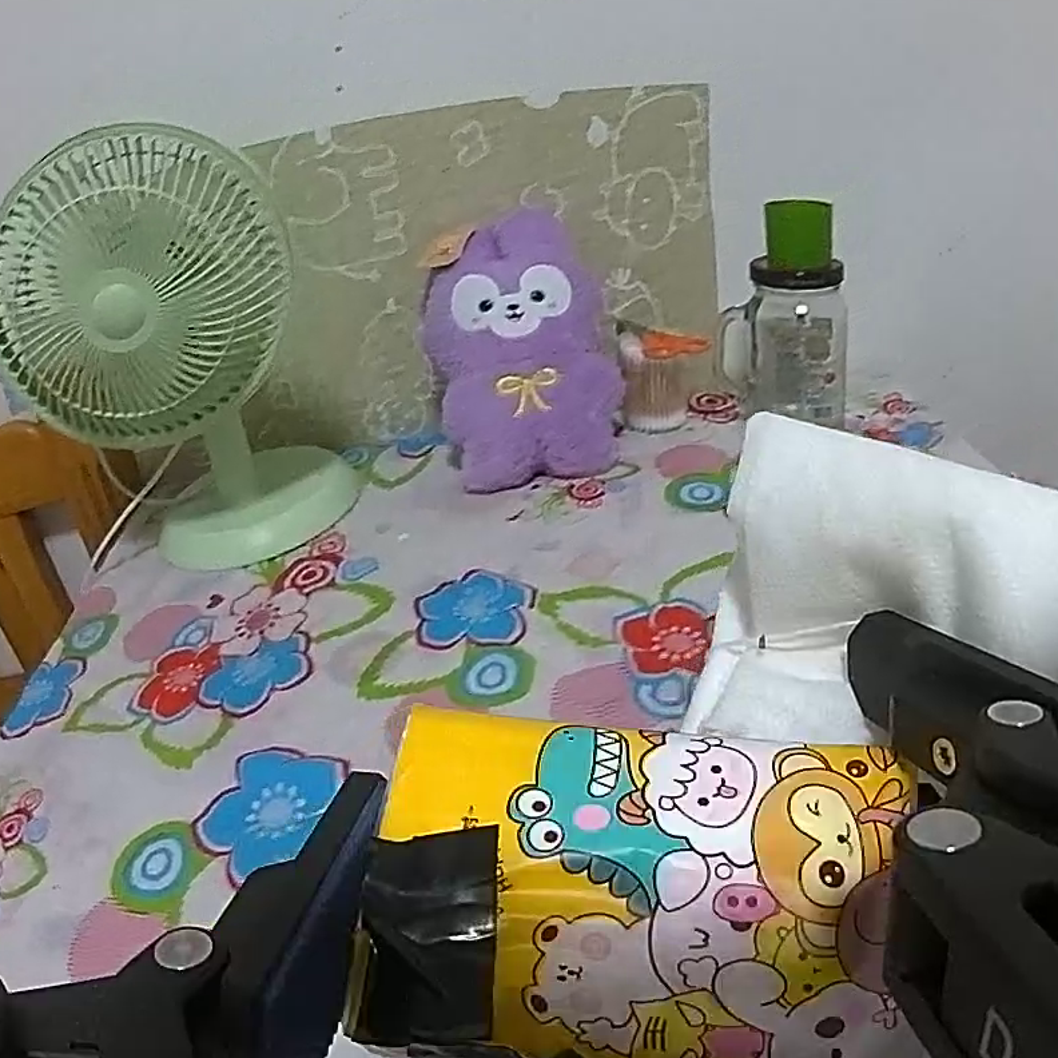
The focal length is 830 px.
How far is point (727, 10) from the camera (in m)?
0.565
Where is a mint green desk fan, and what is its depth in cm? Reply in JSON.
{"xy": [132, 255], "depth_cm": 38.6}
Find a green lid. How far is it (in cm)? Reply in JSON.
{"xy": [800, 226], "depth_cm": 55.0}
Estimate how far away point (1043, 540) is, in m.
0.117
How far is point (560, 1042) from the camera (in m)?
0.088
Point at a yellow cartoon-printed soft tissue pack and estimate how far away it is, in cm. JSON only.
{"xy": [593, 907], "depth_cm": 9.6}
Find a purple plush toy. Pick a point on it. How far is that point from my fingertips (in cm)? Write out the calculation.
Where the fingertips would meet: at (635, 787), depth ≈ 13.1 cm
Purple plush toy: at (510, 322), depth ≈ 58.1 cm
Forward = object depth - fingertip depth = 58.1 - 13.1 = 45.0 cm
Right of the fingertips ≈ -9.2 cm
Down from the fingertips ≈ -21.8 cm
Total distance = √(forward² + right² + down²) = √(45.0² + (-9.2)² + (-21.8)²) = 50.8 cm
